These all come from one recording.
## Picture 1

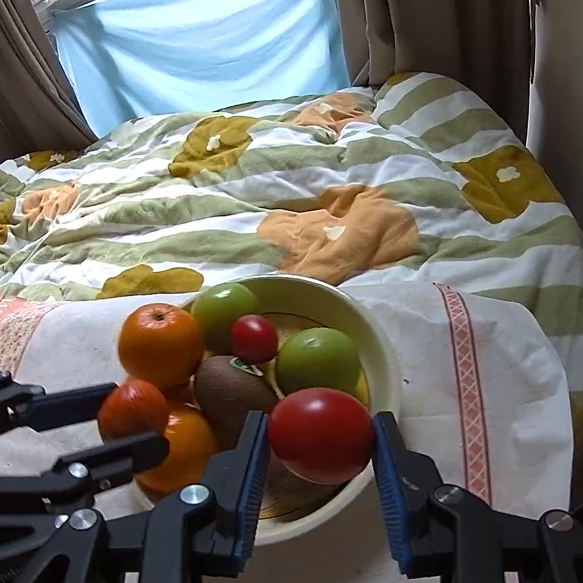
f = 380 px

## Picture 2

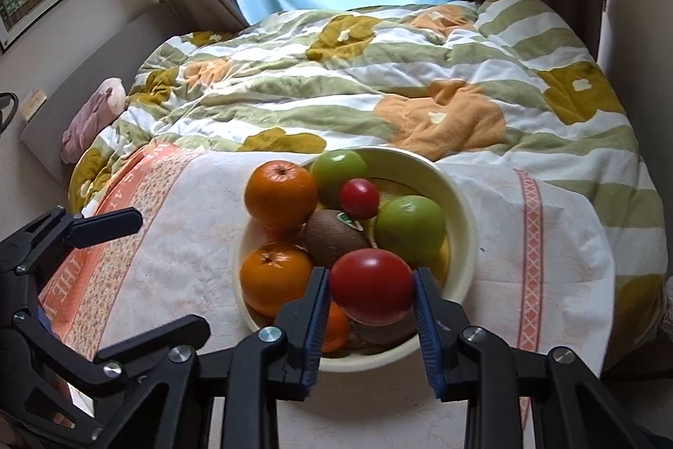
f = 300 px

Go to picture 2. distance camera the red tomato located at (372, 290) 102 mm, roughly.
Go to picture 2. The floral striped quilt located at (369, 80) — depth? It's 721 mm away.
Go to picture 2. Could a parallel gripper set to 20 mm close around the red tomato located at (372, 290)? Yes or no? no
